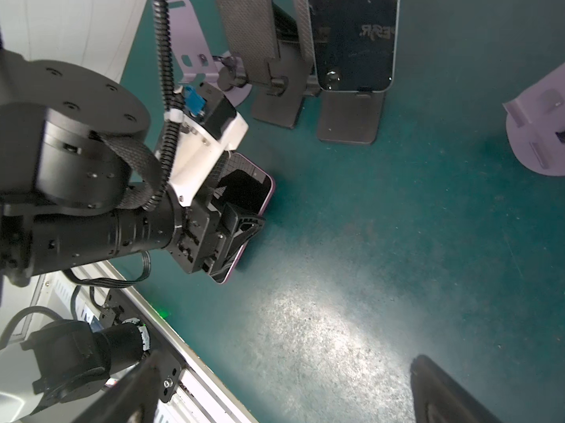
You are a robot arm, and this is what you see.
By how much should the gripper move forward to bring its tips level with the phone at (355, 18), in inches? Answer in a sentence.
Depth-wise, along the approach, the phone at (355, 18) lies in front of the fingers by 7.5 inches.
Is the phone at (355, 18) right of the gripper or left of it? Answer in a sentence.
In this image, the phone at (355, 18) sits on the gripper's right.
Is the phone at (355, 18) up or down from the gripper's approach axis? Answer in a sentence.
For pointing at the phone at (355, 18), the required vertical shift in the end effector's frame is up.
